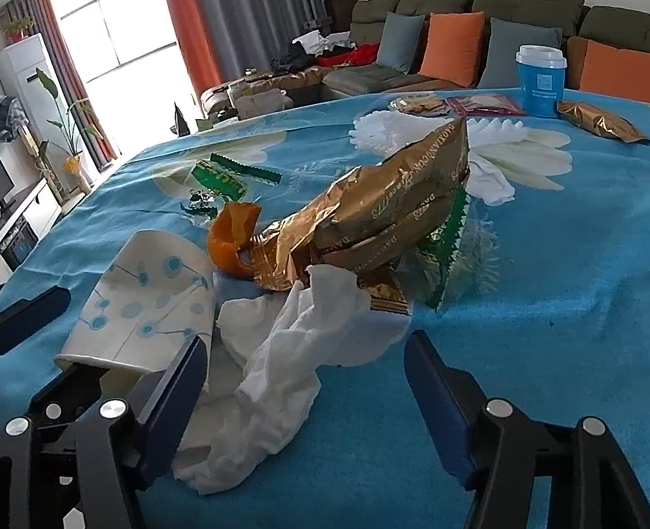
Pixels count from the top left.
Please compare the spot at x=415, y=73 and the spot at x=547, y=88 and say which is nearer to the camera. the spot at x=547, y=88
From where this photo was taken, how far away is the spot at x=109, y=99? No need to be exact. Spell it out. ten feet
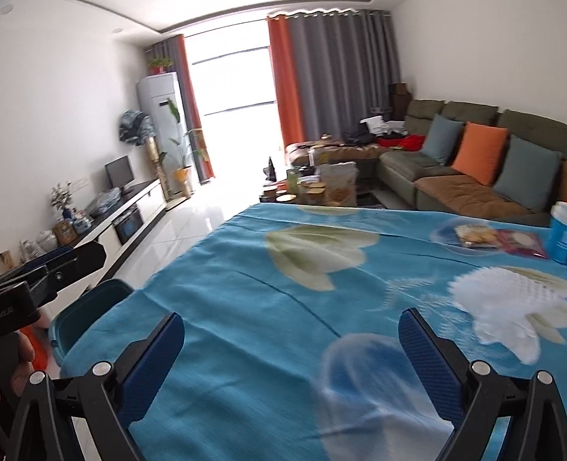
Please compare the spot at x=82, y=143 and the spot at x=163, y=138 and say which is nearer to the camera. the spot at x=82, y=143
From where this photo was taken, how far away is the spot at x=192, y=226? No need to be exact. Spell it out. eight feet
